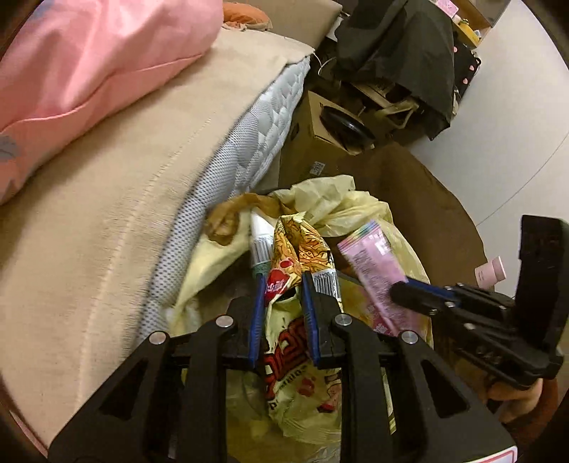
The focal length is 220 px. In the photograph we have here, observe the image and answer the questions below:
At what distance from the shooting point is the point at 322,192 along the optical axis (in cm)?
18.2

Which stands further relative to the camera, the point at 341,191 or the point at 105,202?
the point at 341,191

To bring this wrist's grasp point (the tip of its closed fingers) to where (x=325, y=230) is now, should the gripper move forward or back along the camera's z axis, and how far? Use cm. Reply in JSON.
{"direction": "forward", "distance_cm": 6.7}

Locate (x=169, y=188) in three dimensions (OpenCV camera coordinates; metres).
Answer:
(-0.070, -0.024, 0.122)

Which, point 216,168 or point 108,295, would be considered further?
point 216,168

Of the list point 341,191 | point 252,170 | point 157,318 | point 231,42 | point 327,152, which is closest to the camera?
point 157,318

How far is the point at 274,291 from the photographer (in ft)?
0.353

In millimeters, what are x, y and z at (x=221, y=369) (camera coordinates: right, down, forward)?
(-19, 44, 56)

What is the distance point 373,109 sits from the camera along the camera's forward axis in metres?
0.971

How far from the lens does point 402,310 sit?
0.481 feet

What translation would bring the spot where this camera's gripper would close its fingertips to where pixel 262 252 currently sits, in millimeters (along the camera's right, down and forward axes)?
(-12, -19, 9)

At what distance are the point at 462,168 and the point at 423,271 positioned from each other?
3.696 feet

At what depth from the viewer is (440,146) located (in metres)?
1.057

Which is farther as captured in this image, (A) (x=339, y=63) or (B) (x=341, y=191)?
(A) (x=339, y=63)

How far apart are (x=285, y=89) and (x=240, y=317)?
40.5 cm

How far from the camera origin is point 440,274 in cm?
20.4

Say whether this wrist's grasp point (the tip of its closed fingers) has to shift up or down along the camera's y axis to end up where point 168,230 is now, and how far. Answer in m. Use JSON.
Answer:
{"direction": "up", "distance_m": 0.033}

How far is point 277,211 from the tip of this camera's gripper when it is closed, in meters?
0.063

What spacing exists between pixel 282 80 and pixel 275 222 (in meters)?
0.333

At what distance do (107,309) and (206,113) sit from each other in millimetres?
178

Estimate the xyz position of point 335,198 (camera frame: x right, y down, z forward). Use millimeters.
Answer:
(47, -25, 188)

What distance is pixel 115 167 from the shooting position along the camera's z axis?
0.360 ft

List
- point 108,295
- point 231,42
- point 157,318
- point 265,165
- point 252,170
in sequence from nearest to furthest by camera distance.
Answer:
1. point 108,295
2. point 157,318
3. point 252,170
4. point 265,165
5. point 231,42

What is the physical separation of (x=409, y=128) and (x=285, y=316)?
4.157ft

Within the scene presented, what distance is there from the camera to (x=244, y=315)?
8.4cm

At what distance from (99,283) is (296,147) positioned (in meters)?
0.825

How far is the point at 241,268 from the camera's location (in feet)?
0.480
